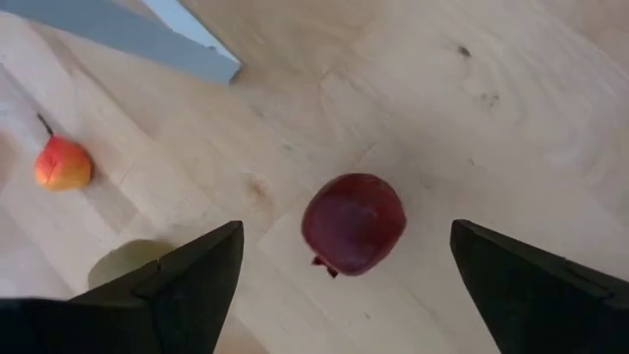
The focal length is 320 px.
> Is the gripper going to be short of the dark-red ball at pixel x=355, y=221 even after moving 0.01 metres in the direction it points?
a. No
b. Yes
b
